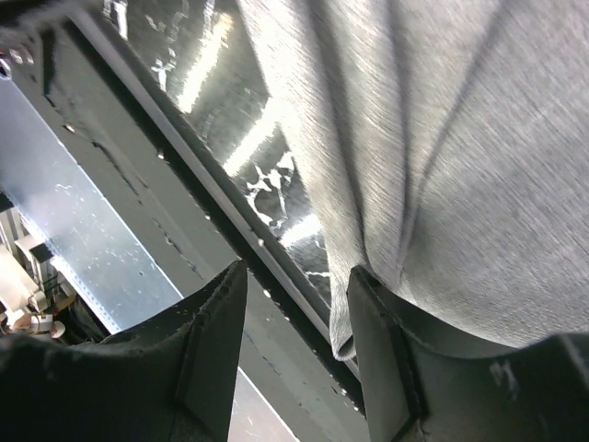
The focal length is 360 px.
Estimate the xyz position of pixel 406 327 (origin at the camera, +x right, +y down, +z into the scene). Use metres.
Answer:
(0.025, 0.024, 0.083)

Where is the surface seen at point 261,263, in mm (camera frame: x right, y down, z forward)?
(-24, 25, 234)

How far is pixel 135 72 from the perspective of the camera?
0.211 m

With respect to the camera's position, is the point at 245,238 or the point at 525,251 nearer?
the point at 525,251

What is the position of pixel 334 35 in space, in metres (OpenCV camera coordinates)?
(0.011, -0.059, 0.111)

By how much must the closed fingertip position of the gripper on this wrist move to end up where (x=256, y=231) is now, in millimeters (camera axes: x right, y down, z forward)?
(-24, -15, 72)

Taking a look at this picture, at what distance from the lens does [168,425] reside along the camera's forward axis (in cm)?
6.9

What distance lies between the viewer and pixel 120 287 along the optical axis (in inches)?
17.46

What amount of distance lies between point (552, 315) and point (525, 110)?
7.3 cm

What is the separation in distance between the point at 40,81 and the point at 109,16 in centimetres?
11.5

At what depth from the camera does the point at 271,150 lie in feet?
0.553

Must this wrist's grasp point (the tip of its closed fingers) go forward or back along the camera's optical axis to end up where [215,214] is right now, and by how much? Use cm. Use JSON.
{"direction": "forward", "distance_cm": 8.5}

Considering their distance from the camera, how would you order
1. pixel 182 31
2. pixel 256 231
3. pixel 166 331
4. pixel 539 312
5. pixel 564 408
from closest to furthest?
pixel 564 408
pixel 166 331
pixel 539 312
pixel 182 31
pixel 256 231

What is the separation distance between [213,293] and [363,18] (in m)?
0.092

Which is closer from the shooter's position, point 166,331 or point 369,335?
point 166,331

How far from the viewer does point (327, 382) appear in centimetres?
24.9

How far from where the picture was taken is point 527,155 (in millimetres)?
105

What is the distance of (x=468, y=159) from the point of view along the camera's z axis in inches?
4.48

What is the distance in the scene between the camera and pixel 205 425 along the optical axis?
88 mm

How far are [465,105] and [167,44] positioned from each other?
0.143m

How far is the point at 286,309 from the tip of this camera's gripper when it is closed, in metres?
0.098

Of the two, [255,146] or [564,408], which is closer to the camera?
[564,408]

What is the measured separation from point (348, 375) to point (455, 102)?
0.194m

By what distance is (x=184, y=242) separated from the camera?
26.7cm

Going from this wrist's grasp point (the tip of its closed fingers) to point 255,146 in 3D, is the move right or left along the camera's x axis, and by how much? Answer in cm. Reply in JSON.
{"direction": "left", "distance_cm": 1.9}

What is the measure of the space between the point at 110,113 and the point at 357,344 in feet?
0.719

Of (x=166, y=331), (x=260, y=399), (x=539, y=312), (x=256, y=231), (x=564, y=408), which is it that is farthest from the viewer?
(x=260, y=399)
